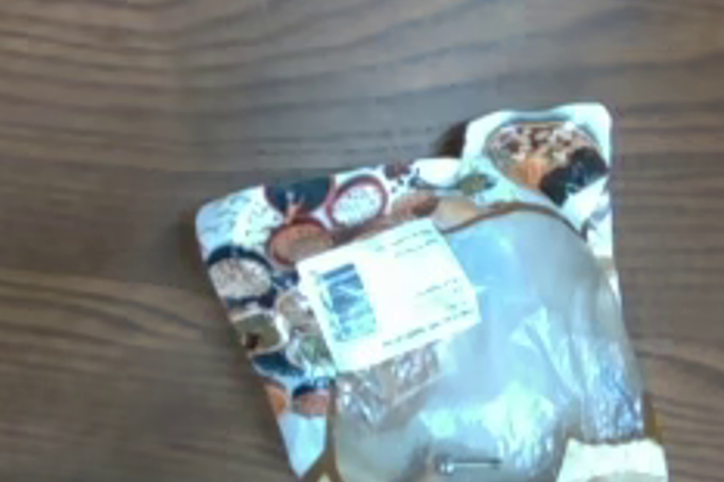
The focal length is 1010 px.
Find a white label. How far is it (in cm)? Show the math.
Position in the image: (393, 293)
Edge pixels: (320, 319), (457, 268)
Apparent span = sqrt((457 - 320)**2 + (319 - 268)**2) = 146 px
True span ~ 4.7 cm
Distance from the camera = focal length * true span / apparent span = 1010 * 4.7 / 146 = 32.5 cm
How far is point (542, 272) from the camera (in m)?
0.336
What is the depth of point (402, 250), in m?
0.319
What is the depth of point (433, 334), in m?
0.321
